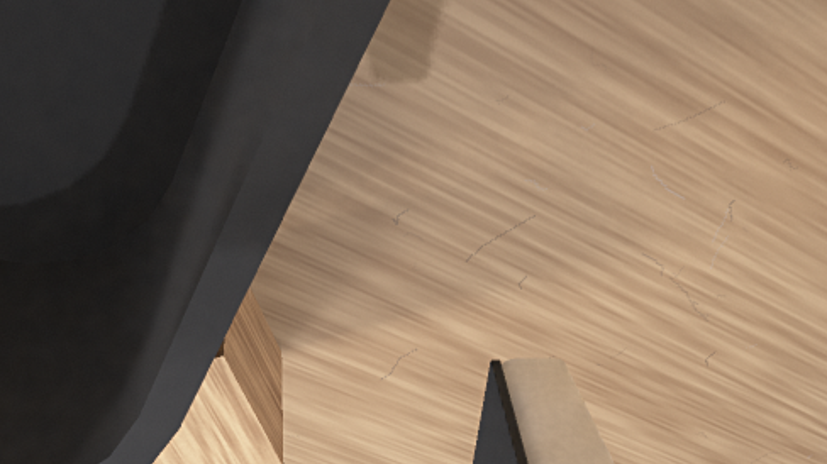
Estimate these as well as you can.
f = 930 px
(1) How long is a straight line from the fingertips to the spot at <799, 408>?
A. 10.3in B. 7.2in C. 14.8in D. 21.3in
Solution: B
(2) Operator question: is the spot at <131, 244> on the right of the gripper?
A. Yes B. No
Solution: B
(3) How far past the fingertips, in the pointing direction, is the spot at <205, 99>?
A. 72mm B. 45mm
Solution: A
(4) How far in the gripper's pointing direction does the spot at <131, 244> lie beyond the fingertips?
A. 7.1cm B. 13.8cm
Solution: A
